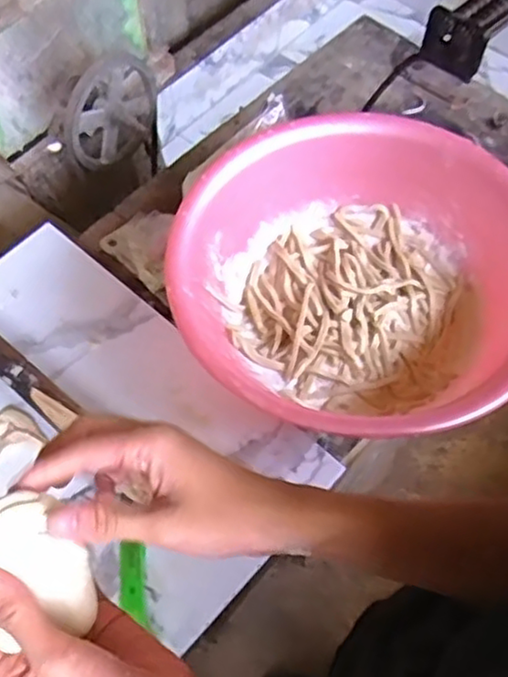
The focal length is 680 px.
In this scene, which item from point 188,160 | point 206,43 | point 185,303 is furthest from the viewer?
point 206,43

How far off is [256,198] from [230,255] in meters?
0.08

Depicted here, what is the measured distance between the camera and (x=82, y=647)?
34.2 cm

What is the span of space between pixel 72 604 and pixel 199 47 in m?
1.93

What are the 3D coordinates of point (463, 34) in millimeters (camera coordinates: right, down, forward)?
(212, -305, 696)

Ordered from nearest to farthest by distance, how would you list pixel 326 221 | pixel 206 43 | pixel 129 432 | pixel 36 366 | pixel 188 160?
pixel 129 432, pixel 36 366, pixel 326 221, pixel 188 160, pixel 206 43

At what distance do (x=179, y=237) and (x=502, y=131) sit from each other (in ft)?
1.71

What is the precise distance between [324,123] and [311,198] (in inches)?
3.70

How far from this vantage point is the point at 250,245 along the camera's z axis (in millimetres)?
862

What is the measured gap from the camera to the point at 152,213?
910mm

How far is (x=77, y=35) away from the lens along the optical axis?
117.3 centimetres

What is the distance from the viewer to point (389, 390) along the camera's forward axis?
2.528ft

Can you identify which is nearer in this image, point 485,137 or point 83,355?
point 83,355

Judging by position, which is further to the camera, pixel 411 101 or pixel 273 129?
pixel 411 101

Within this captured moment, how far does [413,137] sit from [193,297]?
1.120 feet

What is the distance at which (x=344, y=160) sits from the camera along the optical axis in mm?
858

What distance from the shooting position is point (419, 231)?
0.87 m

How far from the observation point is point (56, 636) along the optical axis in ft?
1.11

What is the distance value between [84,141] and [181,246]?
1.840 ft

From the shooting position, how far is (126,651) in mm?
374

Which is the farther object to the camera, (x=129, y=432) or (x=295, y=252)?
(x=295, y=252)

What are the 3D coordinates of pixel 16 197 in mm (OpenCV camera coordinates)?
(-411, -244, 1214)

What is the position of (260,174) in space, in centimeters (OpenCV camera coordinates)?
(1.0, -19.8, 84.1)
